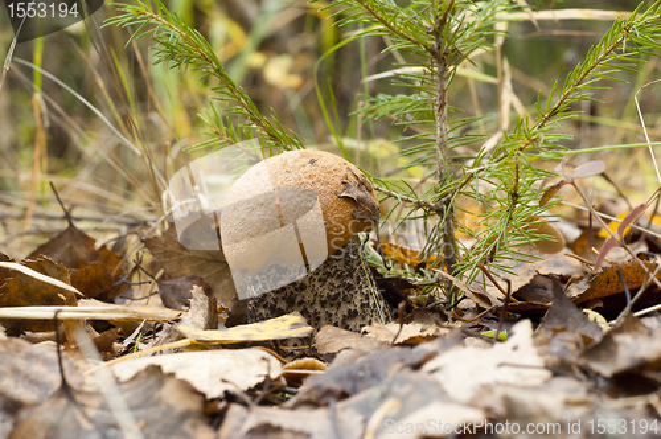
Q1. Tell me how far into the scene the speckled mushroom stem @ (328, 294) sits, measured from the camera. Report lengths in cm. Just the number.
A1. 24.9

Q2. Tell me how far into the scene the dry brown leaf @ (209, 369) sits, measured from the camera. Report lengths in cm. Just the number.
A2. 18.0

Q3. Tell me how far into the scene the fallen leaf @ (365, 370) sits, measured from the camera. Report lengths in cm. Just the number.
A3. 17.2

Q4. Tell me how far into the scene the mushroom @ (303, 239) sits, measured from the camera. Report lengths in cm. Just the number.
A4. 22.5

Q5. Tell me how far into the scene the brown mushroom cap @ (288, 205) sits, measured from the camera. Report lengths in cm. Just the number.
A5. 22.3

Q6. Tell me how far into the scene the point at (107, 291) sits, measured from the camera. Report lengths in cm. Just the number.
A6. 31.1

